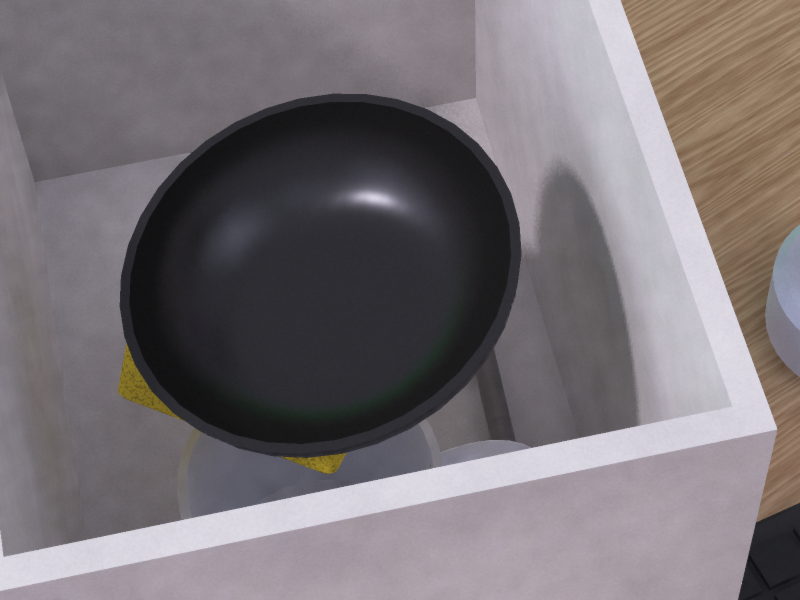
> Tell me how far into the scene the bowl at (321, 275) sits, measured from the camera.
63.0 centimetres.
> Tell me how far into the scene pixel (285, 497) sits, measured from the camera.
74.7 centimetres.
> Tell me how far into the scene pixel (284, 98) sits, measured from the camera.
82.5 centimetres.
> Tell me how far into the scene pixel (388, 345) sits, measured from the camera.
61.4 centimetres.
